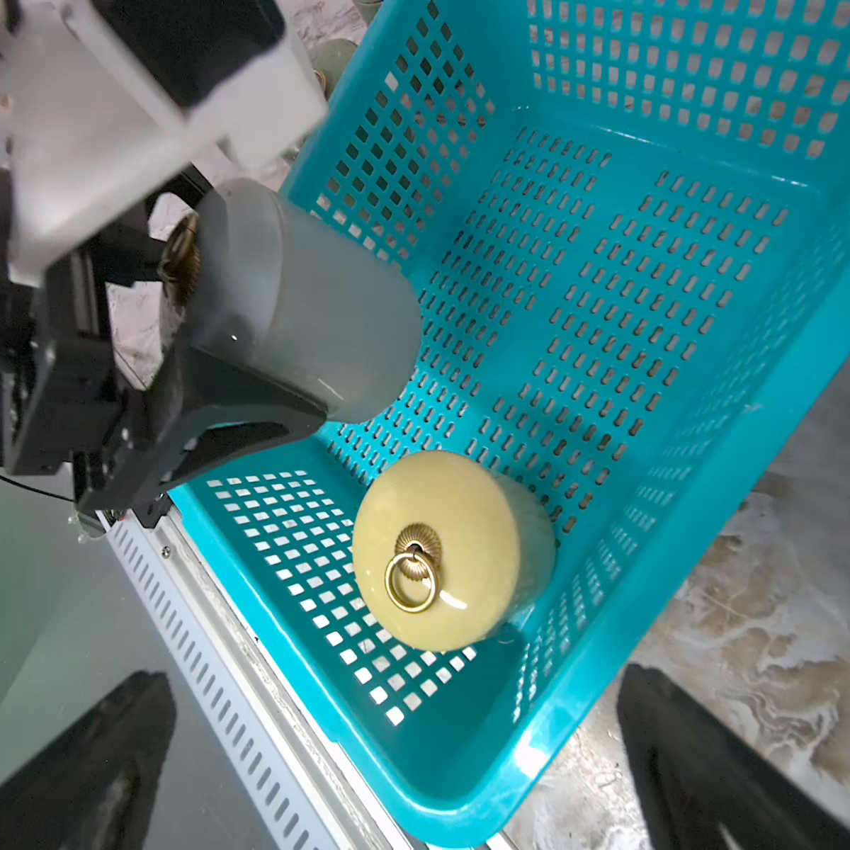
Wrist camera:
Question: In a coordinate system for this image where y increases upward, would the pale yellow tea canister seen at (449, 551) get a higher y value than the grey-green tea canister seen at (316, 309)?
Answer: no

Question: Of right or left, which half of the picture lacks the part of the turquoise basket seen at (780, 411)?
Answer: left

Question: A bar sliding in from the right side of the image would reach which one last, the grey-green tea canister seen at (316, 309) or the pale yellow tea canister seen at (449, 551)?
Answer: the grey-green tea canister

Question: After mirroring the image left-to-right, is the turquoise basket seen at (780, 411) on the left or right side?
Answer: left

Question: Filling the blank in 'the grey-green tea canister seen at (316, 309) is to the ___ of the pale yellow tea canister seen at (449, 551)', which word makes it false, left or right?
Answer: right

